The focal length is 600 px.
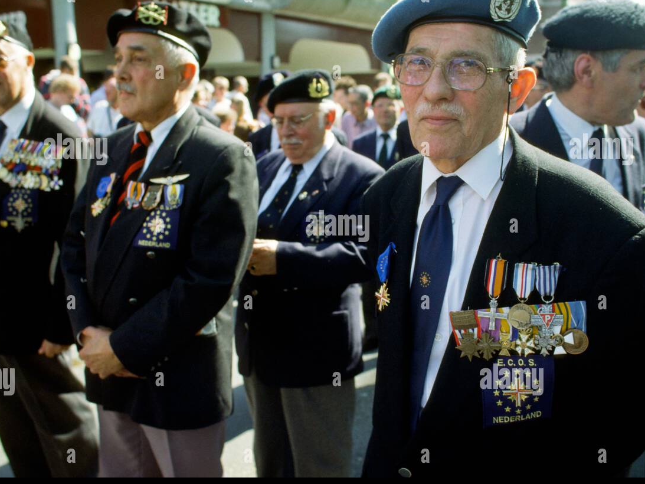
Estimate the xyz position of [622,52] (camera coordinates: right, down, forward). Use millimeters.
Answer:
(1148, -723, 2295)

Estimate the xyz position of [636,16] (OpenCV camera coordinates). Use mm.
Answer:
(1186, -852, 2269)

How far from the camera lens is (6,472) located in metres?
3.46

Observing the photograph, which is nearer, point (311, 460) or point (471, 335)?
point (471, 335)

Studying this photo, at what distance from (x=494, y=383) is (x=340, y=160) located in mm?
1737

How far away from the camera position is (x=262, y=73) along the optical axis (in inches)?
692

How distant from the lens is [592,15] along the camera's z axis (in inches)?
91.7

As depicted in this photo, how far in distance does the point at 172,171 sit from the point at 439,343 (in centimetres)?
125

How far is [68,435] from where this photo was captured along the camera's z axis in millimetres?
3076

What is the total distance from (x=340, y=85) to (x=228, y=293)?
795 cm

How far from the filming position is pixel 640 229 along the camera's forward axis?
51.7 inches

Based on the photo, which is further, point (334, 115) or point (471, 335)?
point (334, 115)

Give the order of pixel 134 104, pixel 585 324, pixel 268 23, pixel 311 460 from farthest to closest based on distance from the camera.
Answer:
pixel 268 23
pixel 311 460
pixel 134 104
pixel 585 324

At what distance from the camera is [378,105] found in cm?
677

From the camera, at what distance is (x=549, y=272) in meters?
1.37

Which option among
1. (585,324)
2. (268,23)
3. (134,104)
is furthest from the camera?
(268,23)

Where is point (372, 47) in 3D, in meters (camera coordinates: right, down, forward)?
(0.14, -0.56, 1.74)

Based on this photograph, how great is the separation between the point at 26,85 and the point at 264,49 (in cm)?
1495

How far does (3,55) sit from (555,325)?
116 inches

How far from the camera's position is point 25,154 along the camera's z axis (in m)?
3.02

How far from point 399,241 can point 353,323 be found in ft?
4.15

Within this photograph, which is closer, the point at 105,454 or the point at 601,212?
the point at 601,212

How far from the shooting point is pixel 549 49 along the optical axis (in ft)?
8.15
